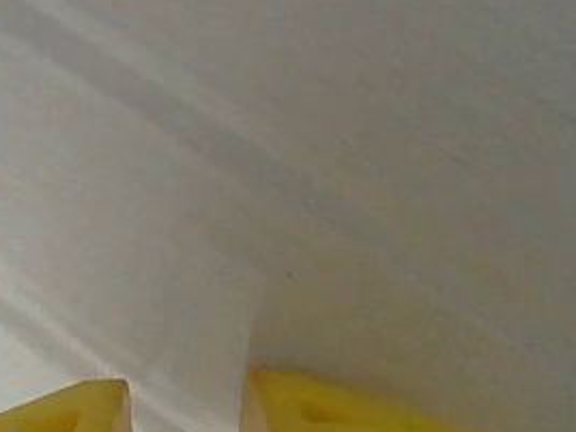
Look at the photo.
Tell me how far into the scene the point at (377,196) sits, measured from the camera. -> About 8.3 centimetres
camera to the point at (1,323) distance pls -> About 10.8 centimetres
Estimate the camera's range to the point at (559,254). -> About 8.0 centimetres
